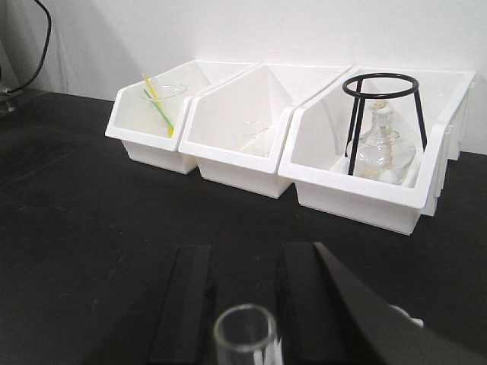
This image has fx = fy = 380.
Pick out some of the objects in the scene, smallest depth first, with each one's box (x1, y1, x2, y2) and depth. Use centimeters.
- clear glass flask: [353, 100, 415, 185]; 45.0 cm
- white plastic bin: [279, 67, 474, 234]; 46.8 cm
- white plastic bin: [180, 64, 349, 198]; 58.9 cm
- white plastic bin: [106, 60, 256, 174]; 61.6 cm
- clear glass beaker: [234, 120, 270, 157]; 62.2 cm
- clear glass beaker: [141, 78, 187, 138]; 64.6 cm

